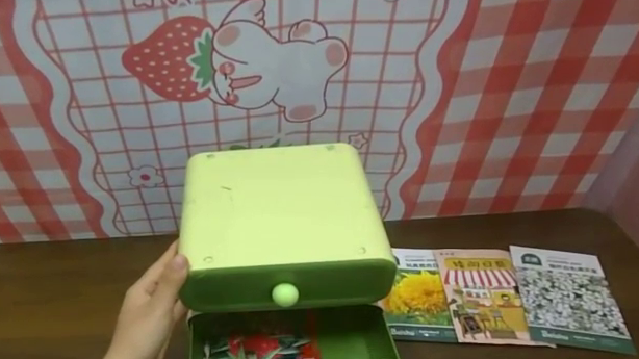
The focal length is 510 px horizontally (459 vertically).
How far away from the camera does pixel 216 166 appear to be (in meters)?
0.54

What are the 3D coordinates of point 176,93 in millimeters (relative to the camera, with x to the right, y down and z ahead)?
(-167, -112, 589)

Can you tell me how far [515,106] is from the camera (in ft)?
2.29

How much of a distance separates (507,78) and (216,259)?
0.44 m

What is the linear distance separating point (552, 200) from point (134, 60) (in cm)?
64.5

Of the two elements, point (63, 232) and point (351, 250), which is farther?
point (63, 232)

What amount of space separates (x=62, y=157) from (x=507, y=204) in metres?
0.65

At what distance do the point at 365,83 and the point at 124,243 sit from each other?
1.467 ft

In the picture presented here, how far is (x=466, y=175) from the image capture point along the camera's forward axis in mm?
770

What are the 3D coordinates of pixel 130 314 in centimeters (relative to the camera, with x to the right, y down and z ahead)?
(-16.3, 12.9, 40.9)

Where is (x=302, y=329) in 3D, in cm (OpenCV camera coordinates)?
(-1.7, 17.9, 53.2)

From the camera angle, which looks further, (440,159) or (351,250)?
(440,159)

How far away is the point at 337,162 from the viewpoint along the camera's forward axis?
21.89 inches

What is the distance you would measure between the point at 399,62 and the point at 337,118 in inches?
4.06

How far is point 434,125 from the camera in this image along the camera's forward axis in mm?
690

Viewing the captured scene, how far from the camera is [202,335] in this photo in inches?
20.47

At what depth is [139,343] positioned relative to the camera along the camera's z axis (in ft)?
1.30

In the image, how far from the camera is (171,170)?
677 mm

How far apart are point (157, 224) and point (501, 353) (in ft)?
1.67

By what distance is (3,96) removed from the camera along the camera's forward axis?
549 mm
